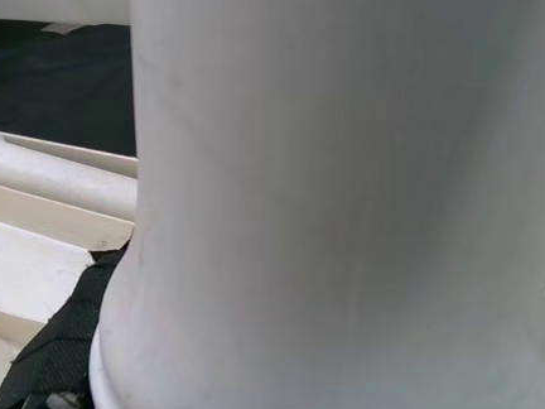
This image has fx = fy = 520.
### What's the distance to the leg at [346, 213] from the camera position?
5.7 centimeters

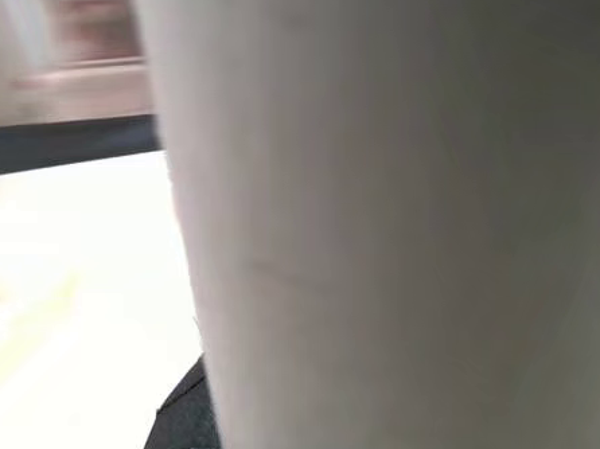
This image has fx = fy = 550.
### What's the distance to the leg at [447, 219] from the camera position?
4.4 centimeters

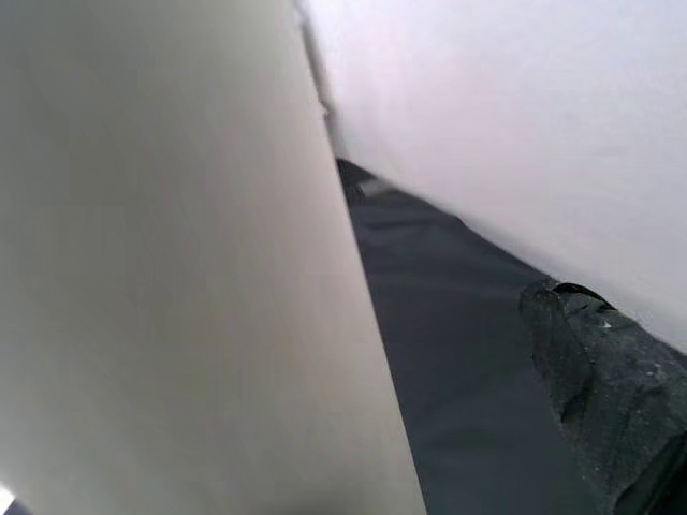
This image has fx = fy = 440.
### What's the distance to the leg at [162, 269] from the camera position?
3.9 centimeters

